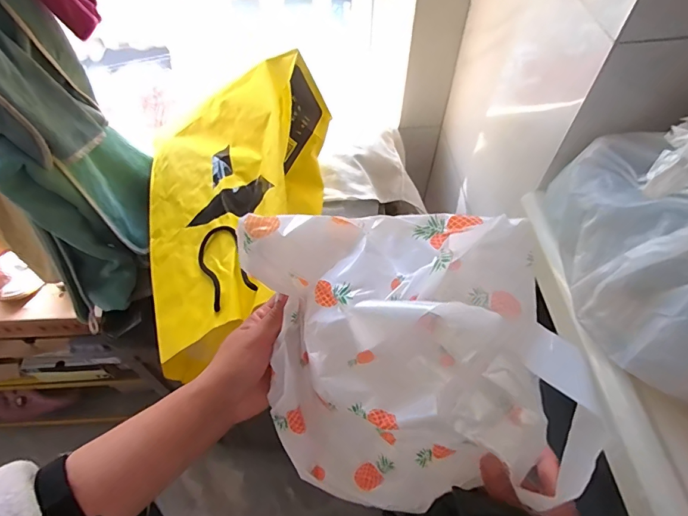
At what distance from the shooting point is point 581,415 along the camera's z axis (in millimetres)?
289

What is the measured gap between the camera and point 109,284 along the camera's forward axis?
26.64 inches

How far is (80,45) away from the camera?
135.2 centimetres

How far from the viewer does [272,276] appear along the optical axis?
34.3cm

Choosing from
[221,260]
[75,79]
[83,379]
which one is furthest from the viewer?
[83,379]

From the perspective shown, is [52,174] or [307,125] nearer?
[52,174]

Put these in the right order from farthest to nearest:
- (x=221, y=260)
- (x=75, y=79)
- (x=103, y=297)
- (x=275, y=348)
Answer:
(x=103, y=297) → (x=75, y=79) → (x=221, y=260) → (x=275, y=348)

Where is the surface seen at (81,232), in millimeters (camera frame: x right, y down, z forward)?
(-373, -37, 608)

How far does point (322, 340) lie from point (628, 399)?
0.321 meters

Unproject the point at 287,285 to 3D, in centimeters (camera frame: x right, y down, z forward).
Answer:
(-4.6, 2.2, 35.0)

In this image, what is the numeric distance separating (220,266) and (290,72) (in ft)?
1.038

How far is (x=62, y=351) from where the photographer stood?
1.036 meters

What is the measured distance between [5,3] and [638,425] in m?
0.782

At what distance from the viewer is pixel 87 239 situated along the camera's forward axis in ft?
2.030

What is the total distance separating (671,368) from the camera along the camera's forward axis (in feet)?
1.338

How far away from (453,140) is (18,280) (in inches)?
39.27

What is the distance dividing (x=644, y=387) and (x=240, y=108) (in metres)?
0.575

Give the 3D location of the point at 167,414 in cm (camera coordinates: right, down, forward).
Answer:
(-14.1, 12.5, 34.1)

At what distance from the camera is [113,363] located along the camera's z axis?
3.604 feet

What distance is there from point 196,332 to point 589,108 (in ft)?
1.590

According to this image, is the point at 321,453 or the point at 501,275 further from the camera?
the point at 321,453

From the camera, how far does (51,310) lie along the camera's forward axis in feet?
3.163

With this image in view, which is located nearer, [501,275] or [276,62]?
[501,275]
